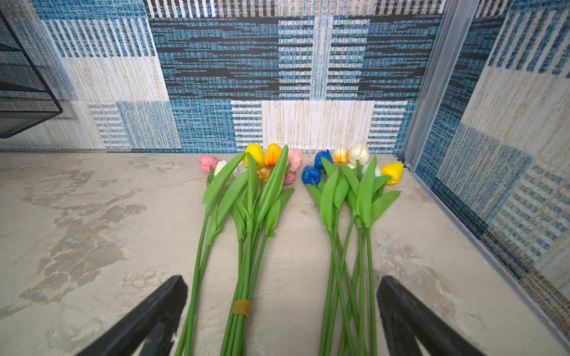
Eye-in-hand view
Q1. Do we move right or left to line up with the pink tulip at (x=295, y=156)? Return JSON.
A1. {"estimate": "right"}

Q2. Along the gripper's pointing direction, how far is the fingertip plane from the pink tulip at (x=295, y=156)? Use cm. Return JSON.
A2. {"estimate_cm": 24.2}

